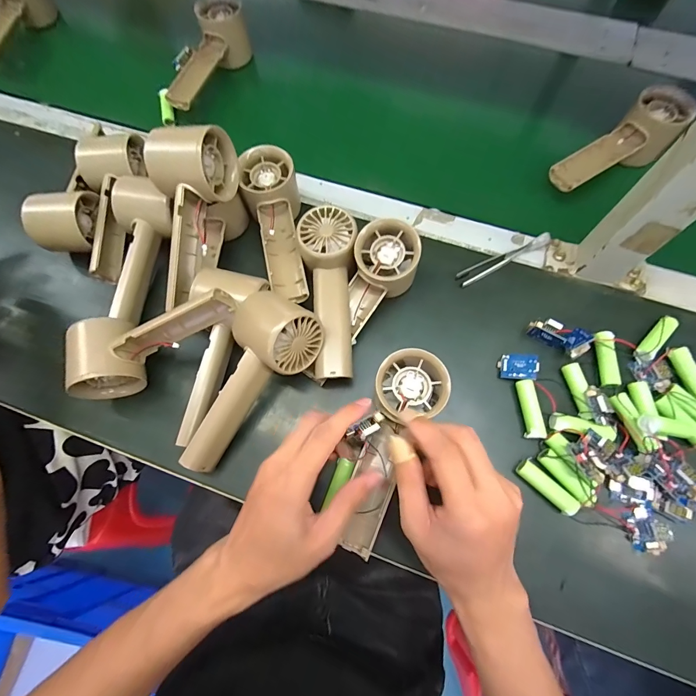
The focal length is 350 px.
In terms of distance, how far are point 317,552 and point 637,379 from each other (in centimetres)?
30.8

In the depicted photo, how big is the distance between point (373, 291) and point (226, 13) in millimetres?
423

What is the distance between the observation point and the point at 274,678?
13.99 inches

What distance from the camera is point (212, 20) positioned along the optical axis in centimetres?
43.9

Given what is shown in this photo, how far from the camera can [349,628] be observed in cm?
39.5

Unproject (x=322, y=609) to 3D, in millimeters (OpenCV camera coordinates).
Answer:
(-29, 303, 403)

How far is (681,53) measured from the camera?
18.05 inches

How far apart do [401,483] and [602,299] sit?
281 millimetres

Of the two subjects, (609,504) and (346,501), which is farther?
(609,504)

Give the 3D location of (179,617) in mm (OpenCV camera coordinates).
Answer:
(-115, 184, 238)

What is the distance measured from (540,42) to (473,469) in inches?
23.86

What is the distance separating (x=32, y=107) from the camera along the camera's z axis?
451 mm

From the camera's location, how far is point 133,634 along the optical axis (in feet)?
0.81

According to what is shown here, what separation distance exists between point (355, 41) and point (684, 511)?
0.80 m

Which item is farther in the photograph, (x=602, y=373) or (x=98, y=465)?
(x=98, y=465)

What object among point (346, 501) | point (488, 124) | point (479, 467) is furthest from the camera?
point (488, 124)

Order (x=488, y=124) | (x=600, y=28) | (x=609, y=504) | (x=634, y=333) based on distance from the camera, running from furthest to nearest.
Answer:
1. (x=488, y=124)
2. (x=600, y=28)
3. (x=634, y=333)
4. (x=609, y=504)

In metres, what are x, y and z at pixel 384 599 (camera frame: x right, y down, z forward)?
(0.045, 0.303, 0.418)

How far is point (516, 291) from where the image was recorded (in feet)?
1.15

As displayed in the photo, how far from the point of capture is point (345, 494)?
24.3 centimetres

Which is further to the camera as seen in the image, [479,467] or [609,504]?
[609,504]

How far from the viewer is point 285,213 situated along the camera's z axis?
0.36m

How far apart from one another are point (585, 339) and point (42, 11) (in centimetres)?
82.2
